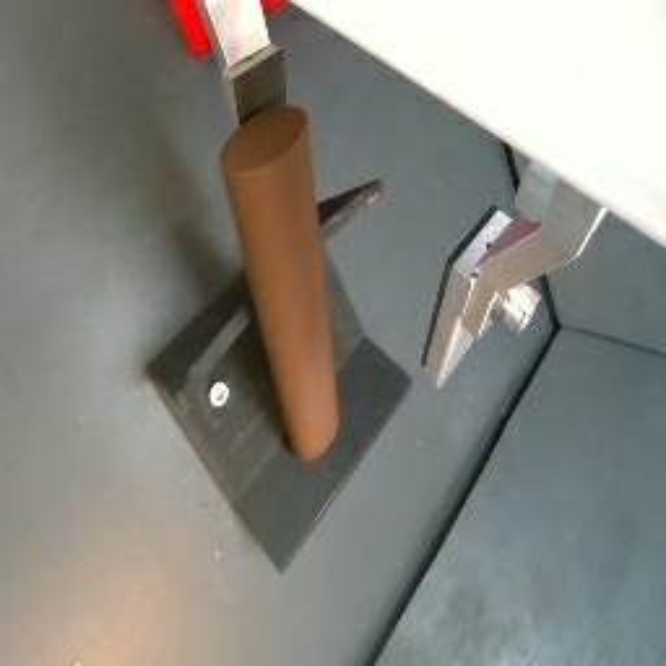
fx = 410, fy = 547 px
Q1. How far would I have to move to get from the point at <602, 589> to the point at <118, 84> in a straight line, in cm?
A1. 41.9 centimetres

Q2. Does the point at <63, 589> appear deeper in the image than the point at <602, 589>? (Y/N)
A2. N

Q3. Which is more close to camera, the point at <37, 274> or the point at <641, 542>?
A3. The point at <37, 274>

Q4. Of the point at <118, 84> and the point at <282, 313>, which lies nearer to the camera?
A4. The point at <282, 313>

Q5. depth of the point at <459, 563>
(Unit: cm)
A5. 32.0 centimetres

